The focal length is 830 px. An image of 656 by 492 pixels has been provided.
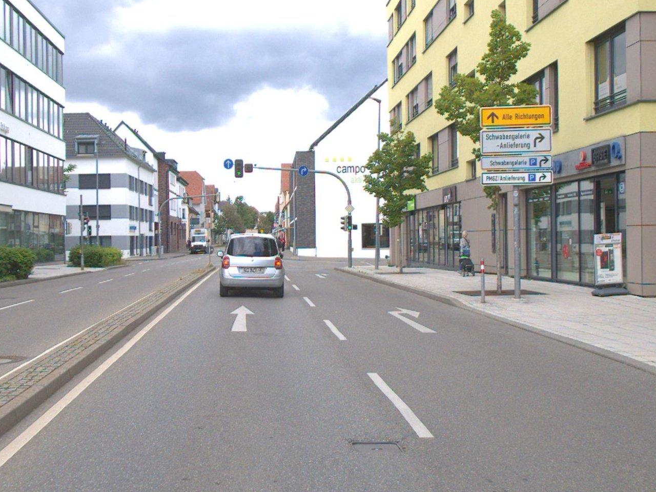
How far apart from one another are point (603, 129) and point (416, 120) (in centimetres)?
2611

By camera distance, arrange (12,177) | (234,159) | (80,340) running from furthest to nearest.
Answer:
(234,159), (12,177), (80,340)

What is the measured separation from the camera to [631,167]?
19.5m

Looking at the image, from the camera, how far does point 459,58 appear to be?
116 ft

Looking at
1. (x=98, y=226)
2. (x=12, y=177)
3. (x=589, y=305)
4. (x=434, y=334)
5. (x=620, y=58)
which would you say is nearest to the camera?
(x=434, y=334)

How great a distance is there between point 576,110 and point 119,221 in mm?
59365

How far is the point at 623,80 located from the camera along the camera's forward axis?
20.4 meters

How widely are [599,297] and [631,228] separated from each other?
169cm

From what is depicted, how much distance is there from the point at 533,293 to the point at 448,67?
17.6m

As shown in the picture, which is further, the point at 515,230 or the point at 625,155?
the point at 515,230

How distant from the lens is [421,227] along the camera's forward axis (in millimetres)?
45915

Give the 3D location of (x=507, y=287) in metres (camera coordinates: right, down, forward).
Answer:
(5.37, 1.19, 25.31)

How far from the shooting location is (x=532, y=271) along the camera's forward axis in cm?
2752

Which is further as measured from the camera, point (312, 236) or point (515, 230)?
point (312, 236)

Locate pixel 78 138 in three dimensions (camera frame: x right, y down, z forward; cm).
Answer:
(-2390, -988, 7789)

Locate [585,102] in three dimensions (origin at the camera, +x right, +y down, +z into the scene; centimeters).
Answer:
(671, -359, 2204)

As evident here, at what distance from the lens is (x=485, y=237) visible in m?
31.7

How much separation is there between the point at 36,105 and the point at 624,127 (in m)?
40.6

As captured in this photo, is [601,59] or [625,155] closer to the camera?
[625,155]

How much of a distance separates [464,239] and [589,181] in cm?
946

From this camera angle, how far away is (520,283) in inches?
1091

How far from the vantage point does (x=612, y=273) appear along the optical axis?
19608 millimetres

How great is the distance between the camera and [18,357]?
1046 cm
